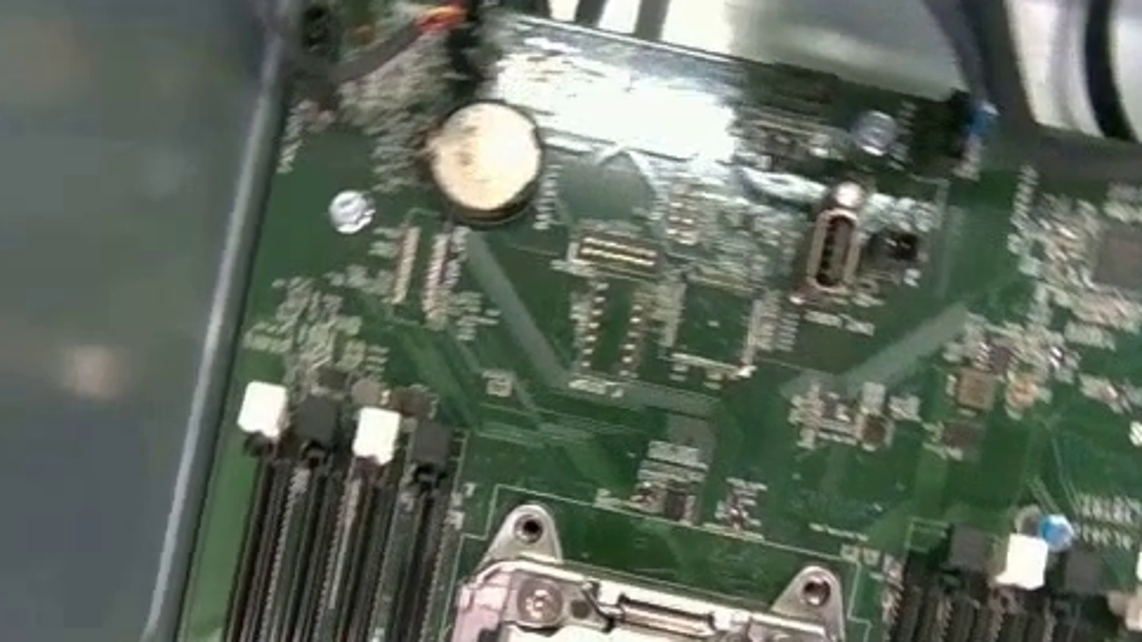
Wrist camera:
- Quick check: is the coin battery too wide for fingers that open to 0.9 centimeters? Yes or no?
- yes
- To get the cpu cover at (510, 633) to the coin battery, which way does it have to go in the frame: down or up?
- up
